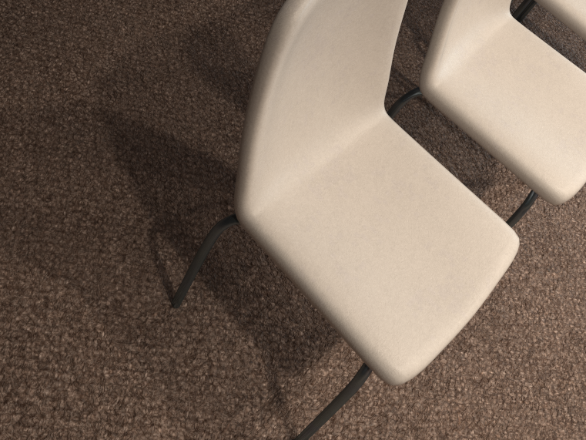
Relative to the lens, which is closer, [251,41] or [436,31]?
[436,31]

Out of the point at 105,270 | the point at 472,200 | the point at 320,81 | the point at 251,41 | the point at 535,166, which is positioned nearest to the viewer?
the point at 320,81

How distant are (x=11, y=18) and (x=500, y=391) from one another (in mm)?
1664

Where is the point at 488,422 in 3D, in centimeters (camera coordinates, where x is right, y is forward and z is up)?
(48, 171, -49)

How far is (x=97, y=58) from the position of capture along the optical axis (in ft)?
6.25

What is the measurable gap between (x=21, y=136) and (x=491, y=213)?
117cm

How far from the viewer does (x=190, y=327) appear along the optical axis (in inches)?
63.8

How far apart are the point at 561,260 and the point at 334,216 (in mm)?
1010

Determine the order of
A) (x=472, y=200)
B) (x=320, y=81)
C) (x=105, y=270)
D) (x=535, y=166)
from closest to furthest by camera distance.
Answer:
(x=320, y=81)
(x=472, y=200)
(x=535, y=166)
(x=105, y=270)

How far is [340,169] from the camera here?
54.4 inches

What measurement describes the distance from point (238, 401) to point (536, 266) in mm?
961

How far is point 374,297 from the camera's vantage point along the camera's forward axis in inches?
49.0

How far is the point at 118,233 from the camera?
1.68m

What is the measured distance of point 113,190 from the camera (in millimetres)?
1728

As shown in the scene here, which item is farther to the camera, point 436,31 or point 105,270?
point 105,270

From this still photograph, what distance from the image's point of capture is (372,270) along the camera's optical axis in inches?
50.4

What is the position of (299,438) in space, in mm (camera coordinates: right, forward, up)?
(15, 1516, -457)

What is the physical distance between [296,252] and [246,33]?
110cm

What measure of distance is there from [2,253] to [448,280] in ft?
3.26

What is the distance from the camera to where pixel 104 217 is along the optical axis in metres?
1.69

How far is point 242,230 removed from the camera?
177cm

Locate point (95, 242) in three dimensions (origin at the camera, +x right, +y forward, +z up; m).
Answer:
(-0.47, 1.65, -0.05)
